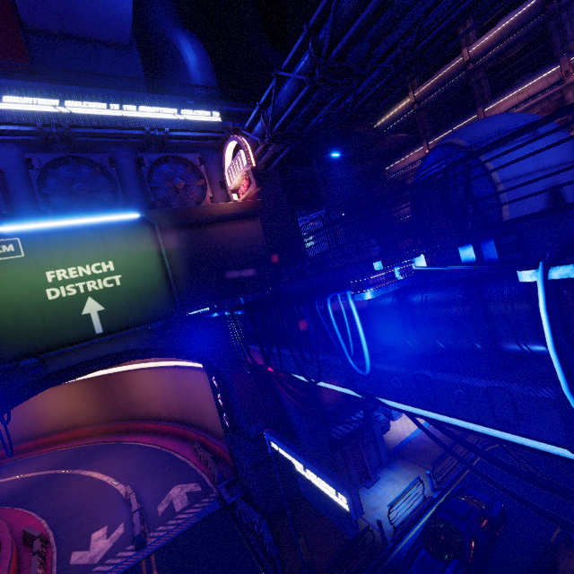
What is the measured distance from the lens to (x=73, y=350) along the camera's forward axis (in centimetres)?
1334

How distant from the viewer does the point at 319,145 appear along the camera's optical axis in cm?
2367

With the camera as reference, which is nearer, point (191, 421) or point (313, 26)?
point (313, 26)

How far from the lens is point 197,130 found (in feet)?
61.9

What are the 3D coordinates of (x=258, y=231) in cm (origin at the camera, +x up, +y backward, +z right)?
(363, -1891, -186)

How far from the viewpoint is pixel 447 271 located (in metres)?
5.20

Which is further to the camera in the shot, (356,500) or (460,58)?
(460,58)

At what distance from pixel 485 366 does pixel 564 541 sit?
12408 mm

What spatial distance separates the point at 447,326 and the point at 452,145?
12.0 m

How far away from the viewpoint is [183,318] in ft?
50.9

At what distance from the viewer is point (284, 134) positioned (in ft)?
55.8

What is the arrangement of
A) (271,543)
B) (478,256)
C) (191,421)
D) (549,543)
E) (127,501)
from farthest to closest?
(191,421) → (127,501) → (271,543) → (549,543) → (478,256)

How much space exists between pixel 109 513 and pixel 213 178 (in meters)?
26.1

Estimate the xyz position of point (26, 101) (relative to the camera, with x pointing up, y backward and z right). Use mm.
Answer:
(9095, -14094, -12794)

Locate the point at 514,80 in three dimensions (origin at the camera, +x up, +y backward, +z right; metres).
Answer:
(15.62, -21.69, 17.18)

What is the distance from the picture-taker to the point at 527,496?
14.0m

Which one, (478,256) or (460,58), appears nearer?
(478,256)

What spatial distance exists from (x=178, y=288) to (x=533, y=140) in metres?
15.4

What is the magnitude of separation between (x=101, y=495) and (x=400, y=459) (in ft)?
80.2

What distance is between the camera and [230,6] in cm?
3319

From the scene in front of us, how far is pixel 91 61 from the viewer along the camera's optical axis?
24.2 meters

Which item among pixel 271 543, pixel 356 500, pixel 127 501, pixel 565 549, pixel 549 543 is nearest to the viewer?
pixel 356 500

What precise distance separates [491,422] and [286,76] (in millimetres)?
16981
